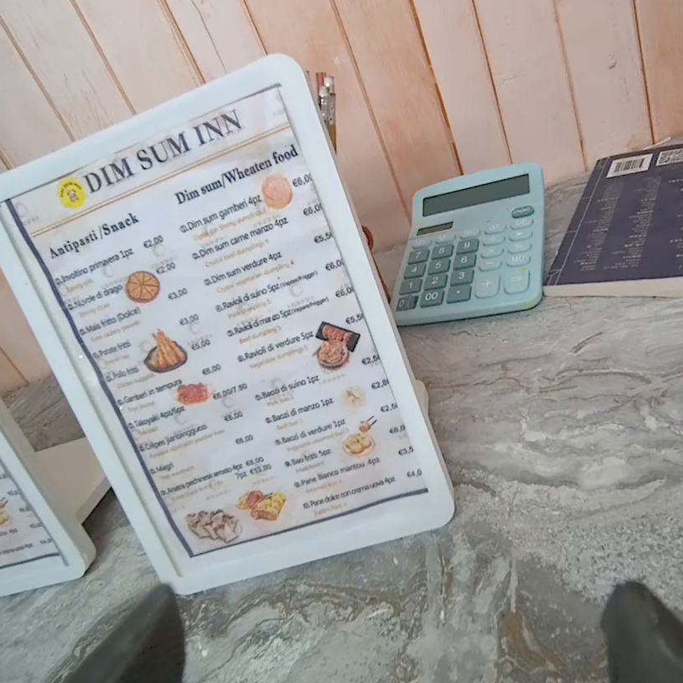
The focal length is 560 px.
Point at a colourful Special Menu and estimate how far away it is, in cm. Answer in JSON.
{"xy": [193, 268], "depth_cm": 27.3}
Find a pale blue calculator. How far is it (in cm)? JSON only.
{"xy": [476, 240], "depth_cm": 45.9}
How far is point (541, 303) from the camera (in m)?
0.404
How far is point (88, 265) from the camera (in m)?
0.269
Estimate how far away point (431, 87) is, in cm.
53.5
